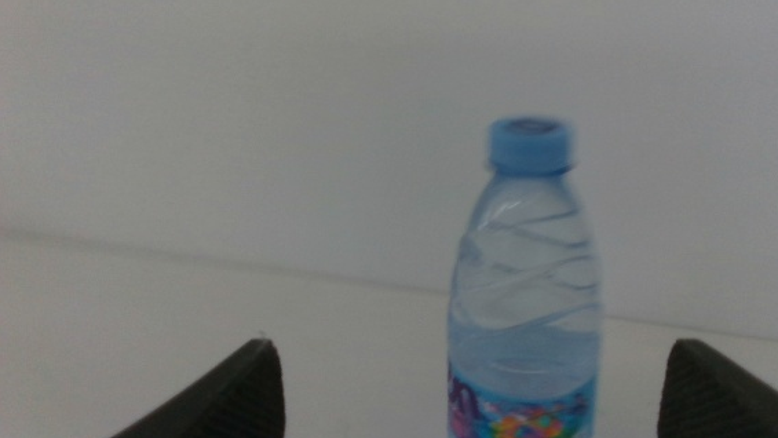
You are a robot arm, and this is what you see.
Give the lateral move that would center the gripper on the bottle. 24 millimetres to the right
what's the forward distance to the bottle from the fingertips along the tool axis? around 100 millimetres
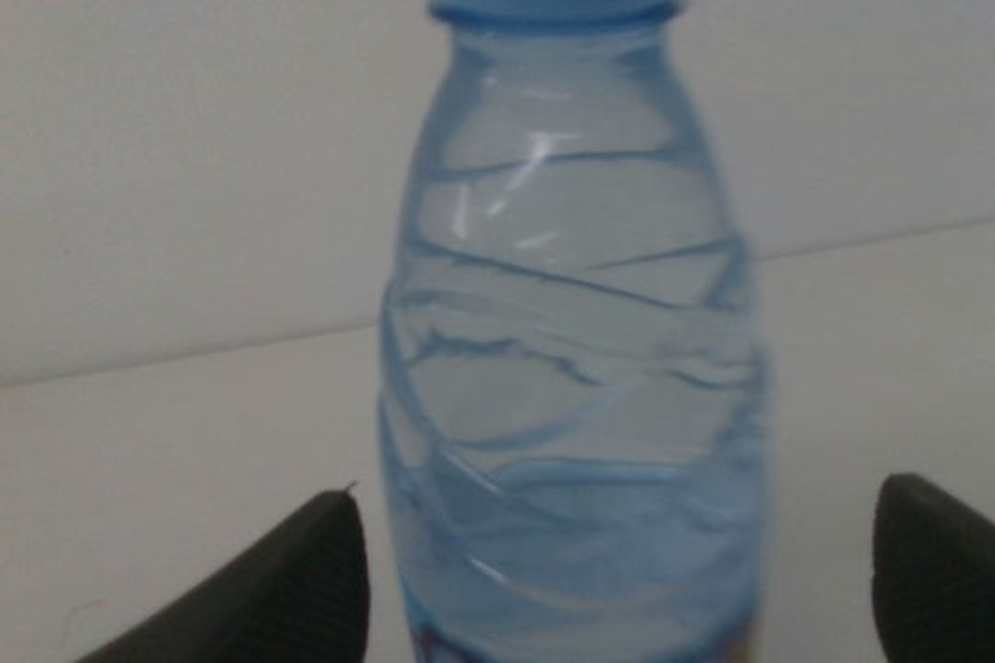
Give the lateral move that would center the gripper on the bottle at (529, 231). 28 millimetres to the left
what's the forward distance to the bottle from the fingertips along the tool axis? around 233 millimetres
